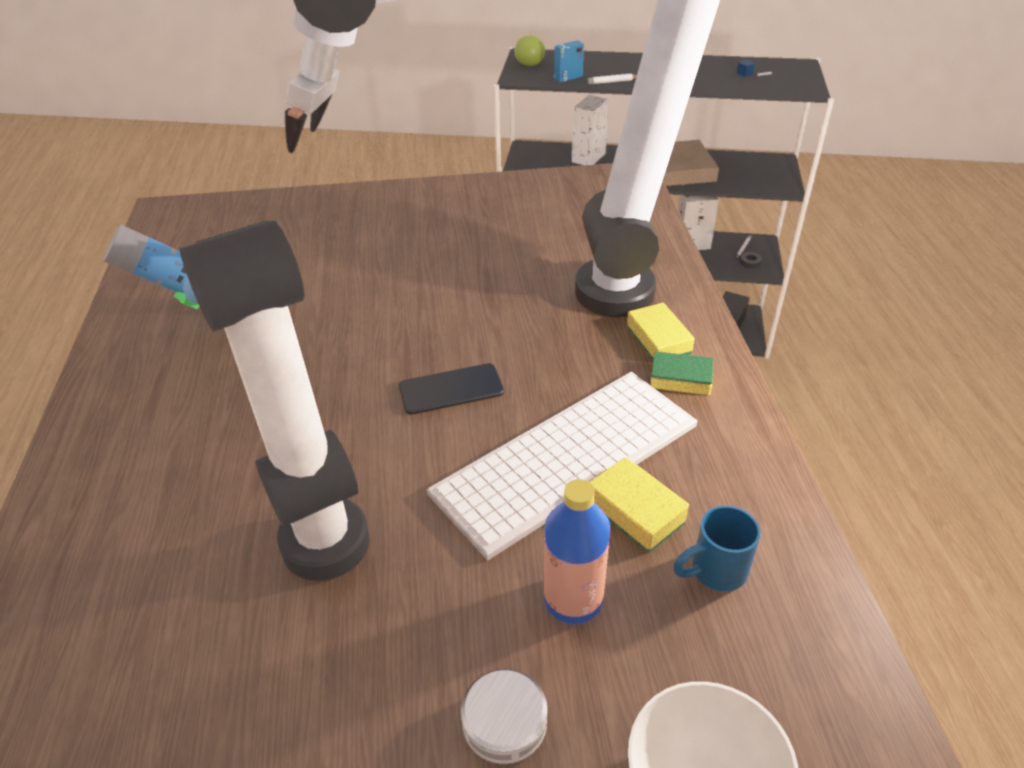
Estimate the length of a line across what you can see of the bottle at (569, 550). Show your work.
Real span ≈ 6.4 cm
Edges: (544, 549), (607, 553)
Span in pixels = √((607 − 544)² + (553 − 549)²) = 63 px
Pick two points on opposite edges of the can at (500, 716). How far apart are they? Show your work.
Real span ≈ 8.3 cm
Edges: (461, 716), (546, 716)
Span in pixels = 546 − 461 = 85 px
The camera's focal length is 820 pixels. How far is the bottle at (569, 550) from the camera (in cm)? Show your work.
Distance from the camera = focal length × real span ÷ span in pixels = 820 × 6.4 ÷ 63 = 83.3 cm
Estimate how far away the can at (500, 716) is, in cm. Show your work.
Distance from the camera = focal length × real span ÷ span in pixels = 820 × 8.3 ÷ 85 = 80.1 cm
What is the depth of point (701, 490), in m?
1.053
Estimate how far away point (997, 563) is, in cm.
202.4
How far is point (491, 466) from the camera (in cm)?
106.8
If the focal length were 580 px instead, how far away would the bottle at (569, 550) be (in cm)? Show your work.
Distance from the camera = focal length × real span ÷ span in pixels = 580 × 6.4 ÷ 63 = 58.9 cm
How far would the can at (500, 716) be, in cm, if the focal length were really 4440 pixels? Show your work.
Distance from the camera = focal length × real span ÷ span in pixels = 4440 × 8.3 ÷ 85 = 433.6 cm
